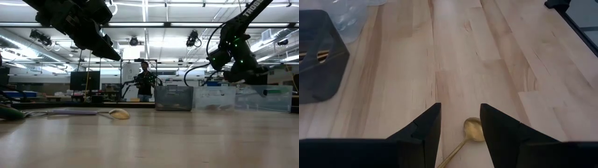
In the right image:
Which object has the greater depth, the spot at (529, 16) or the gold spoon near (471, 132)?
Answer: the spot at (529, 16)
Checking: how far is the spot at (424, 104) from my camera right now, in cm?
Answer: Roughly 25.1 cm from the viewpoint.
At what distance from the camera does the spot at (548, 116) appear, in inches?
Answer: About 9.5 in from the camera.
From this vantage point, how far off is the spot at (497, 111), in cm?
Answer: Around 9.0 cm.
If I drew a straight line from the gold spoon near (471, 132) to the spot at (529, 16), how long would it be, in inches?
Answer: Approximately 13.7 in.
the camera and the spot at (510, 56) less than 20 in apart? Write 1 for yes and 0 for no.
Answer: 1
